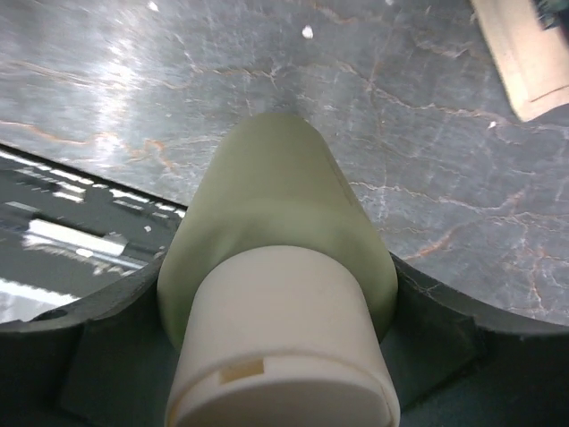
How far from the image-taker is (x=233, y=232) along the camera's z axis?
0.297ft

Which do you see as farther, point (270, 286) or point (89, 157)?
point (89, 157)

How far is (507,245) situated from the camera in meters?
0.320

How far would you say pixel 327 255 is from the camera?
93 mm

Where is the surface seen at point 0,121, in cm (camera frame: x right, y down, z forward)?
(-19.5, -6.3, 23.7)

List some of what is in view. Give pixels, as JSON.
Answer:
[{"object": "olive-green cylinder", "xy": [276, 186]}]

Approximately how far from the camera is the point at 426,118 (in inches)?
10.22

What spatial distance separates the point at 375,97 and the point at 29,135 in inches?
9.67

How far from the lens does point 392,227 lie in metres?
0.301

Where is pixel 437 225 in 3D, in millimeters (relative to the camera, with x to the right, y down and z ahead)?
(133, 10, 304)

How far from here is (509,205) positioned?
0.986ft

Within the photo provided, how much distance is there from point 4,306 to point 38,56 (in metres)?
0.217

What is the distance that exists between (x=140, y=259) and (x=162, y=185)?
70mm

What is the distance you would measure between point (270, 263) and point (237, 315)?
1.6 cm

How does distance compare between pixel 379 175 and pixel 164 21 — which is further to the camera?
pixel 379 175

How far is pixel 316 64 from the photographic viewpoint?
0.237 metres

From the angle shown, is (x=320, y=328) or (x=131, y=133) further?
(x=131, y=133)

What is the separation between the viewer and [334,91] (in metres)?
0.246
